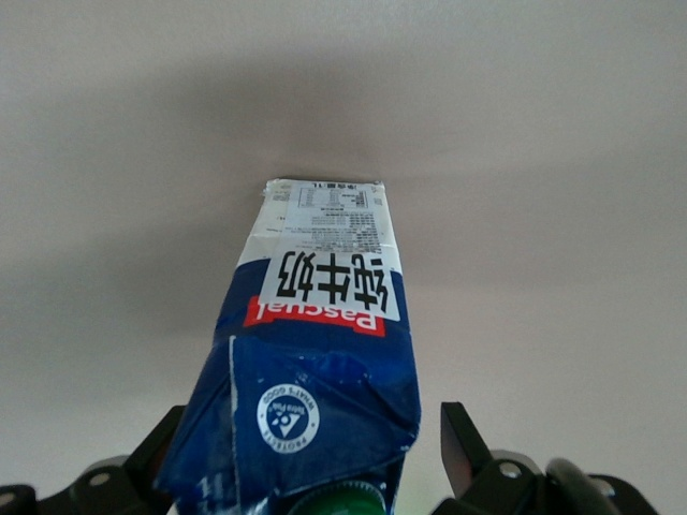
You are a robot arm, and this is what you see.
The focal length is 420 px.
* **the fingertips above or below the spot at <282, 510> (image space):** Above.
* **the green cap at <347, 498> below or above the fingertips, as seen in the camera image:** Below.
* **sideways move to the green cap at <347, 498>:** 1.1 centimeters to the right.
